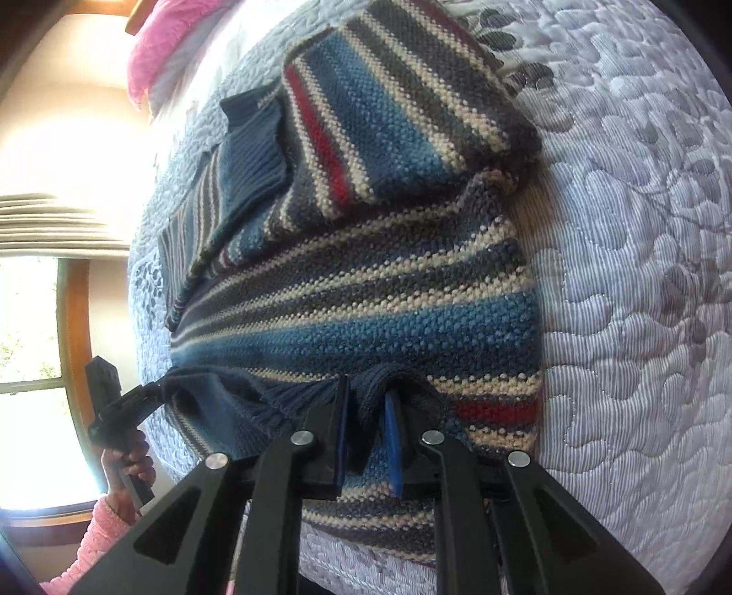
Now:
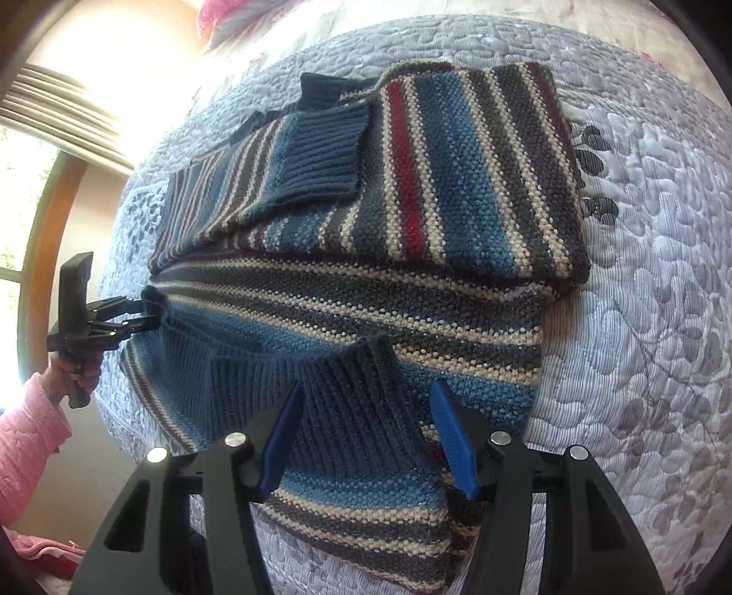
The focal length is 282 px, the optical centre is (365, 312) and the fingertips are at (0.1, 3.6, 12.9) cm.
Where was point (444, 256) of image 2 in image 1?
[371, 192]
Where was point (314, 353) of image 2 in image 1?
[299, 342]
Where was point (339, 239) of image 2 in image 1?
[280, 223]
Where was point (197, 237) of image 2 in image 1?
[185, 279]
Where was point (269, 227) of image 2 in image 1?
[231, 243]
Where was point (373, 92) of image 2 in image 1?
[279, 86]
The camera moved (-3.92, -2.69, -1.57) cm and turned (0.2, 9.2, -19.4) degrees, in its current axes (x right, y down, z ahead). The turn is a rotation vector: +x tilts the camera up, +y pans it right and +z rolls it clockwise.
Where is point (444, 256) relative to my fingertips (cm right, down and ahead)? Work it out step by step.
In image 1: (371, 192)
Lens distortion: small
With the camera's turn undone = (371, 192) rotated by (-0.2, -9.2, 19.4) degrees = (366, 195)
Disparity in x = 366 - 444 = -78 px
Pixels from centre = 366 - 365 = 1 px
Depth = (focal length * move right - pixels from centre * move ahead) / disparity = (282 * (-3.92) - 1 * (-1.57)) / (-78) = (-1105.44 - (-1.57)) / (-78) = -1103.87 / (-78) = 14.2 cm
Right of the camera = (x - centre x) * depth / focal length = (444 - 365) * 14.2 / 282 = 4.0 cm
Down from the camera = (y - centre y) * depth / focal length = (256 - 312) * 14.2 / 282 = -2.8 cm
From the fingertips = (right, down, depth) - fingertips = (4.0, -2.8, 14.2) - (0.1, 3.6, 12.9) = (3.9, -6.4, 1.3) cm
Between the fingers? no
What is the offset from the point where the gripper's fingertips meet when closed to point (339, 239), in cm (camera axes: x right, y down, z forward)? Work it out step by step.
In image 1: (280, 223)
Lens distortion: small
With the camera's turn undone = (280, 223) rotated by (-0.2, -9.2, 19.4) degrees = (266, 187)
Disparity in x = 266 - 339 = -73 px
Pixels from centre = 266 - 365 = -99 px
Depth = (focal length * move right - pixels from centre * move ahead) / disparity = (282 * (-3.92) - (-99) * (-1.57)) / (-73) = (-1105.44 - 155.43) / (-73) = -1260.87 / (-73) = 17.3 cm
Right of the camera ~ -1.7 cm
Down from the camera ~ -4.6 cm
From the fingertips = (right, down, depth) - fingertips = (-1.7, -4.6, 17.3) - (0.1, 3.6, 12.9) = (-1.8, -8.2, 4.4) cm
Between the fingers? no
